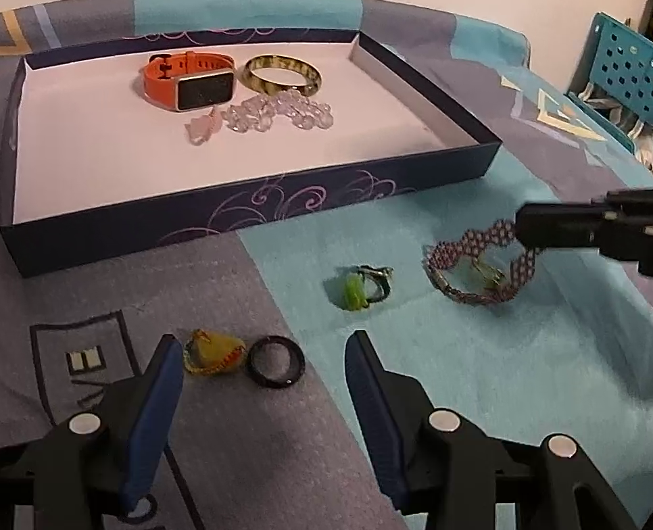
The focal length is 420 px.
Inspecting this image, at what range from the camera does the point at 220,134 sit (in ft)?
0.781

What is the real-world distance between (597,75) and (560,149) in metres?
0.623

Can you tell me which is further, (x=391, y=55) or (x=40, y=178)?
(x=391, y=55)

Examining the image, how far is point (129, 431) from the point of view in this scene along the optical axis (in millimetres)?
71

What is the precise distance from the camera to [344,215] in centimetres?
22.0

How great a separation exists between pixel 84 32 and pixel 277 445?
0.359 meters

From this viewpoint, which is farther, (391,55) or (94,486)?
(391,55)

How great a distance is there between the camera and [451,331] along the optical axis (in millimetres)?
189

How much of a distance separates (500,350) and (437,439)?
0.129 meters

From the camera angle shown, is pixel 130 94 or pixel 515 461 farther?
pixel 130 94

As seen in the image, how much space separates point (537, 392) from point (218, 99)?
256mm

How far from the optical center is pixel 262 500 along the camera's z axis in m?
0.122

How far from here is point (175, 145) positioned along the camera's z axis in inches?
8.71

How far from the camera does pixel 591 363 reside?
19.7cm

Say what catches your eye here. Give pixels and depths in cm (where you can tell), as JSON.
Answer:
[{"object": "blue perforated basket", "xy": [624, 55]}, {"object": "black ring", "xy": [274, 370]}, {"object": "orange watch", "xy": [188, 84], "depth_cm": 23.1}, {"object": "yellow charm", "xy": [215, 351], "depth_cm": 14.5}, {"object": "mottled bangle", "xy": [281, 73]}, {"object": "navy tray", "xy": [259, 215], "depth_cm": 19.3}]

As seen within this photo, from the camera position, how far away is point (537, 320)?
0.207 meters

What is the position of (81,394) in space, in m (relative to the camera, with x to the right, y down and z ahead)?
(-0.085, 0.048, 0.125)

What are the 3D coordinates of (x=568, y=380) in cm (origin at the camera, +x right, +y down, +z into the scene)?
(12.9, 6.1, 18.6)
